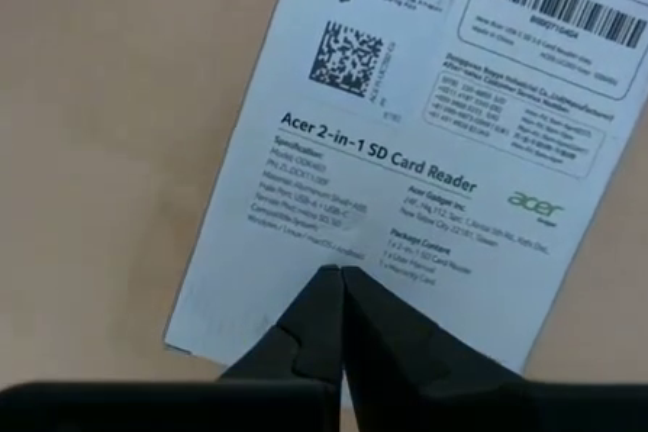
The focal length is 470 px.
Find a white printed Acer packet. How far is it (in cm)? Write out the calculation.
Position in the image: (461, 60)
Edge pixels: (246, 98), (592, 217)
Size in the image = √((592 - 246)² + (217 - 98)²) = 366 px
True size ≈ 7.9 cm
Depth = focal length · true size / size in the image = 470 · 7.9 / 366 = 10.1 cm
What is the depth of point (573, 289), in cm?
10.4
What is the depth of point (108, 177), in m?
0.094
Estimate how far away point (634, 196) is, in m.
0.106
